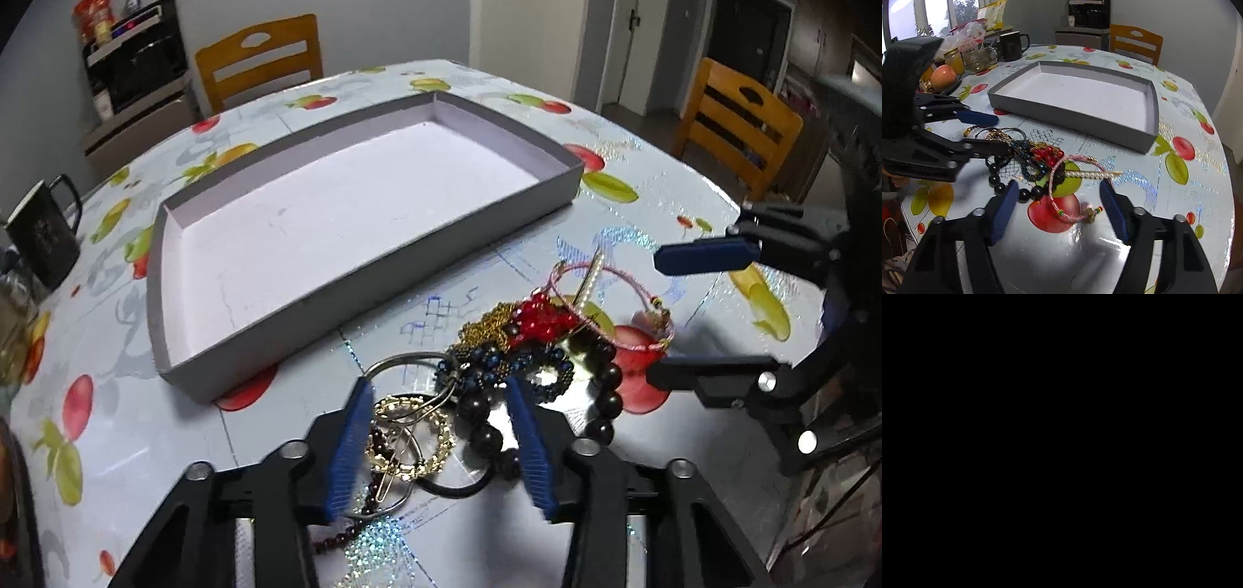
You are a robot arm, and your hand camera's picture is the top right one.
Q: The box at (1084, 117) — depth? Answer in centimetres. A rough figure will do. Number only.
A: 19
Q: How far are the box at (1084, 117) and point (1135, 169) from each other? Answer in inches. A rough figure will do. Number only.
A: 4
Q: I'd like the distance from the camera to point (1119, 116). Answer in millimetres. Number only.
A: 237
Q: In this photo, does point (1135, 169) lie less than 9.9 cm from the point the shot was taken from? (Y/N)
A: N
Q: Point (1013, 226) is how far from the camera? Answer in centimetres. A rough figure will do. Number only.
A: 13
